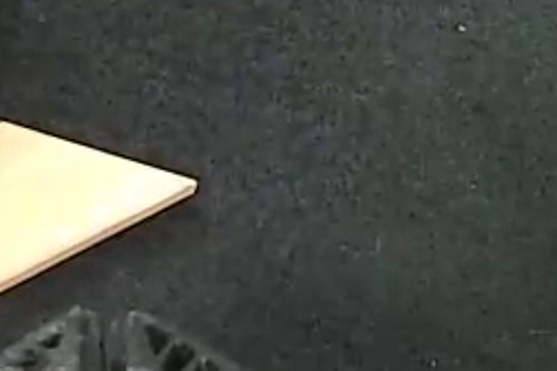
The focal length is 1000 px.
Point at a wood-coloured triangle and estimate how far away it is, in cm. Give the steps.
Pixel: (43, 208)
Opposite edges: (0, 122), (67, 257)
Apparent size = √((67 - 0)² + (257 - 122)²) = 151 px
Actual size ≈ 2.6 cm
Depth = focal length × actual size / apparent size = 1000 × 2.6 / 151 = 17.2 cm
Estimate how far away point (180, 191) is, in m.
0.174
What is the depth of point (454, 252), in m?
0.186
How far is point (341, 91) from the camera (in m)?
0.190
